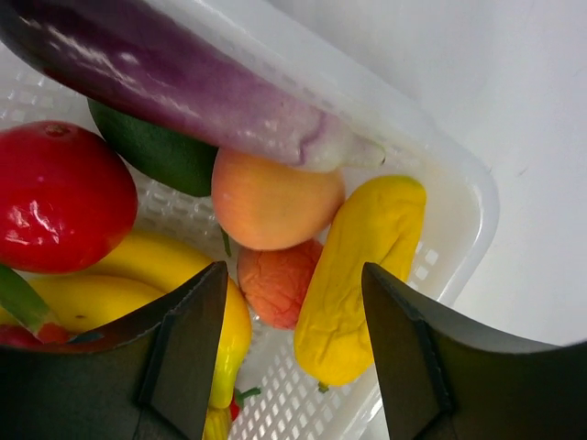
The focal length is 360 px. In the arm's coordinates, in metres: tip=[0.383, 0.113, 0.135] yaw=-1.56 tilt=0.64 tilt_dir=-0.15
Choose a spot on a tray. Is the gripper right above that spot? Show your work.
Tray: pixel (463, 221)
Where the gripper would land: (283, 239)
Error right in the picture ≈ 0.090 m
Error up in the picture ≈ 0.011 m
Picture right, in the arm's axes = (cos(yaw), sin(yaw)) = (cos(-1.56), sin(-1.56)) = (0.011, -1.000)
Picture up, in the arm's axes = (-sin(yaw), cos(yaw)) = (1.000, 0.011)
Move = error right × picture right + error up × picture up = 0.090 × (0.011, -1.000) + 0.011 × (1.000, 0.011) = (0.012, -0.090) m
Target = tip + move = (0.383, 0.113) + (0.012, -0.090) = (0.395, 0.023) m
Length of the move = √(0.012² + (-0.090)²) = 0.091 m
Lined up (within 0.02 m)? 0.091 ≥ 0.02, so no
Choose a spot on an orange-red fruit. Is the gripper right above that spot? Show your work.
Orange-red fruit: pixel (278, 280)
Where the gripper would land: (283, 239)
Error right in the picture ≈ -0.002 m
Error up in the picture ≈ -0.029 m
Picture right, in the arm's axes = (cos(yaw), sin(yaw)) = (cos(-1.56), sin(-1.56)) = (0.011, -1.000)
Picture up, in the arm's axes = (-sin(yaw), cos(yaw)) = (1.000, 0.011)
Move = error right × picture right + error up × picture up = -0.002 × (0.011, -1.000) + (-0.029) × (1.000, 0.011) = (-0.029, 0.002) m
Target = tip + move = (0.383, 0.113) + (-0.029, 0.002) = (0.354, 0.115) m
Length of the move = √((-0.029)² + 0.002²) = 0.029 m
Lined up (within 0.02 m)? 0.029 ≥ 0.02, so no
